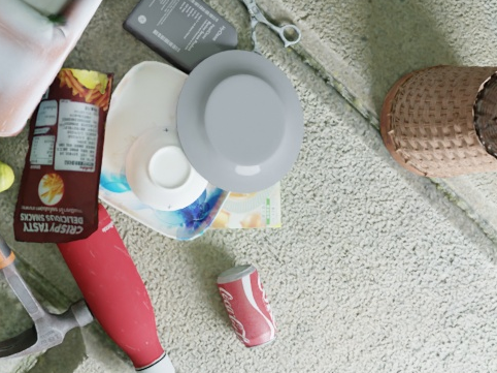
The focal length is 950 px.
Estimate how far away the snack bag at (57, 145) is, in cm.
112.4
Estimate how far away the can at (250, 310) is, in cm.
119.8
